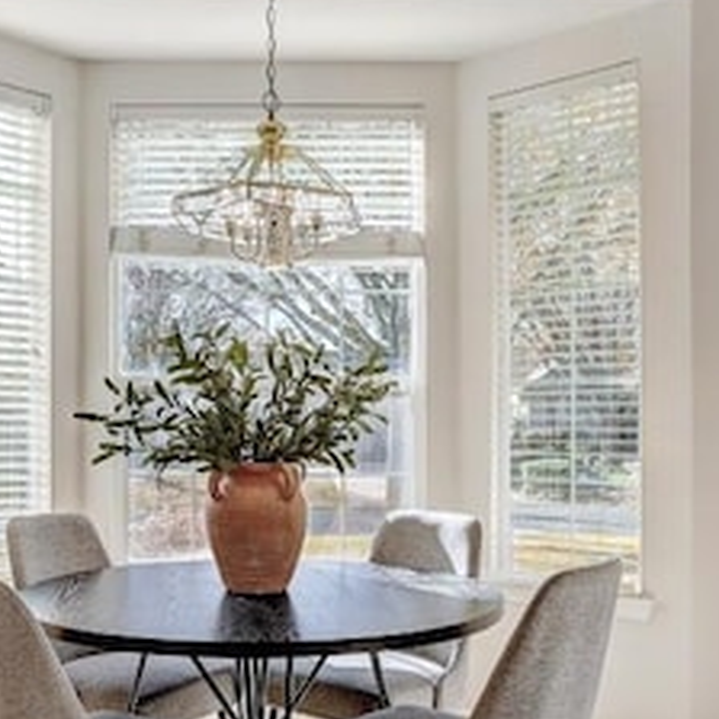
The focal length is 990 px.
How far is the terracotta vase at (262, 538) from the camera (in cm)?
228.9
